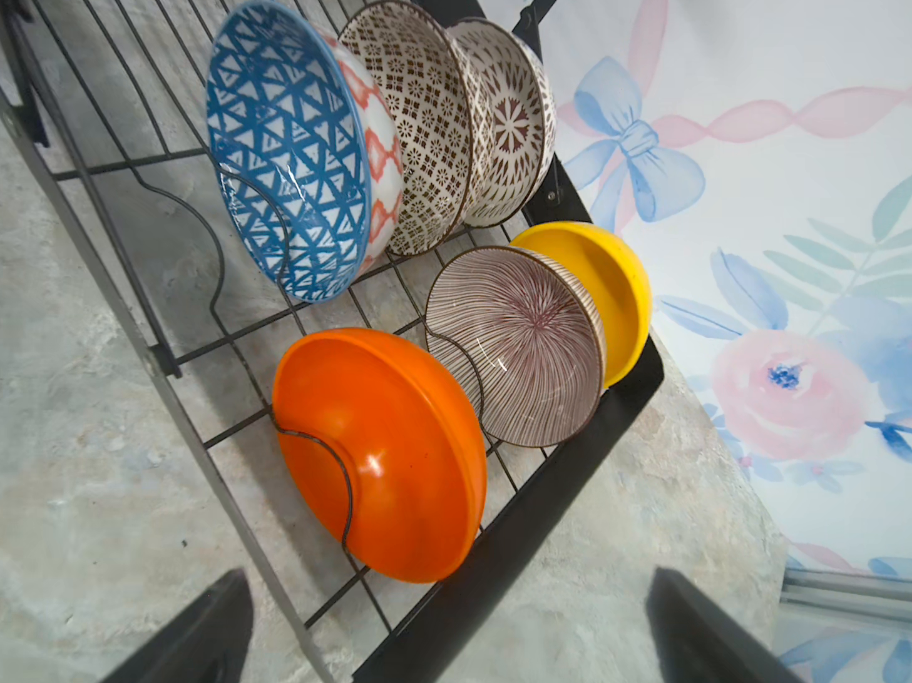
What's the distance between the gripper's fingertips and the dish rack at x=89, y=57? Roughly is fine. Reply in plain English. Distance from the claw tips to the dish rack at x=89, y=57 is estimated at 31 cm.
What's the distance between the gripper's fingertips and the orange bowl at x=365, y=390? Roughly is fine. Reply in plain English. Distance from the claw tips to the orange bowl at x=365, y=390 is estimated at 11 cm.
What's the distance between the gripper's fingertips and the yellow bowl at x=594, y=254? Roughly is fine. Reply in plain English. Distance from the claw tips to the yellow bowl at x=594, y=254 is estimated at 22 cm.
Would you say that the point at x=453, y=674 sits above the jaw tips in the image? No.
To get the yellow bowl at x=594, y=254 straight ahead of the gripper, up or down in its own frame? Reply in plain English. For pointing at the yellow bowl at x=594, y=254, the required vertical shift in gripper coordinates is up.
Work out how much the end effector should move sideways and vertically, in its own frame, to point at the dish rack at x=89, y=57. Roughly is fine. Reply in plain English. To center the dish rack at x=89, y=57 on the tool axis, the gripper moves 19 cm to the left and 12 cm up.
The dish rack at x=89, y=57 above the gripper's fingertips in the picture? Yes.
